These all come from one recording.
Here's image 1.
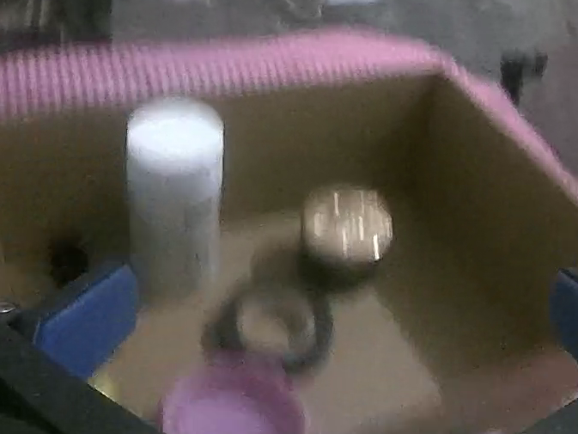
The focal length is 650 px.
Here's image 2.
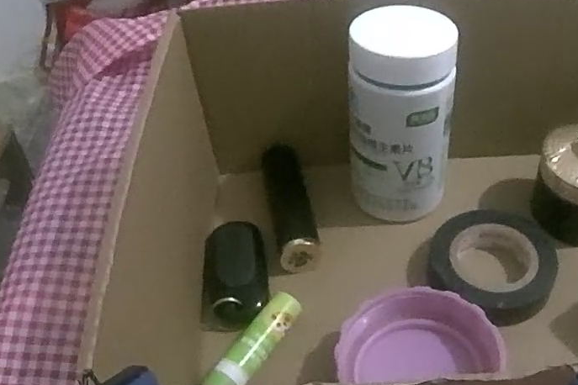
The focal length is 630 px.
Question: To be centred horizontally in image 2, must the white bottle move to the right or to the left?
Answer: Left.

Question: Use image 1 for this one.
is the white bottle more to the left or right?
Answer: Left.

